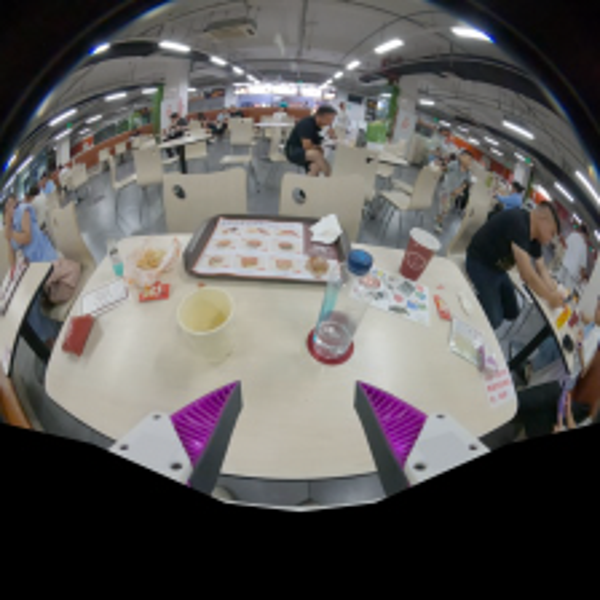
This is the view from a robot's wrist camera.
How far is the tray at pixel (261, 247) from where the picture was taken (cm)? Roughly is fine. Reply in plain English.
Answer:
The camera sees the tray at pixel (261, 247) at a depth of 60 cm.
How far is the red cup at pixel (419, 255) from where the picture was taken (cm)? Roughly is fine. Reply in plain English.
Answer:
The camera sees the red cup at pixel (419, 255) at a depth of 53 cm.
How far is the bottle at pixel (336, 312) from where the picture was taken (cm)? Roughly is fine. Reply in plain English.
Answer:
The camera sees the bottle at pixel (336, 312) at a depth of 31 cm.
How far is the yellow bowl at pixel (204, 314) from where the picture was taken (cm)? Roughly is fine. Reply in plain English.
Answer:
The camera sees the yellow bowl at pixel (204, 314) at a depth of 38 cm.
How far is point (322, 381) from where the picture was taken (cm)? Roughly is fine. Reply in plain English.
Answer:
The camera sees point (322, 381) at a depth of 38 cm.
How far is point (124, 194) from where the picture was taken (cm)? Roughly is fine. Reply in plain English.
Answer:
The camera sees point (124, 194) at a depth of 286 cm.
Give the 3D distance separating the red cup at pixel (419, 255) and the bottle at pixel (336, 312). Answer in cm. Roughly is fine. Reply in plain English.
Answer:
The distance from the red cup at pixel (419, 255) to the bottle at pixel (336, 312) is 36 cm.
Given point (164, 328) and point (231, 454), return the one farther from the camera. Reply in plain English.
Answer:
Of point (164, 328) and point (231, 454), the one with the larger depth is point (164, 328).
